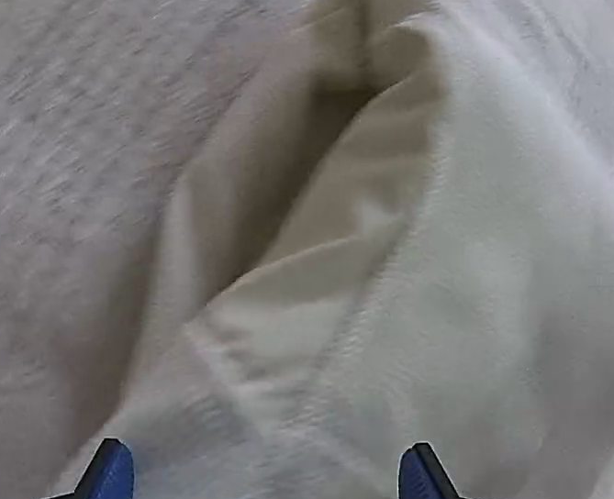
### Give me the range from the camera to pixel (6, 398). Measure in centimetres. Round it.
13 cm

### Is pixel (206, 173) nearer than 11 cm to the camera or not?
no

### Out of pixel (189, 418) and pixel (151, 28), which one is the farther away?
pixel (151, 28)

### Pixel (381, 223) is how far from pixel (189, 418)? Measure in centimetres. Round it.
6 cm

